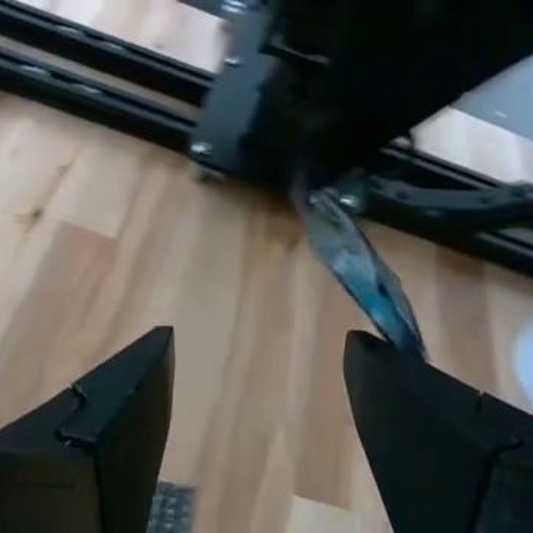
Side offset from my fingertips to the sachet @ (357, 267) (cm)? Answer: 1.8 right
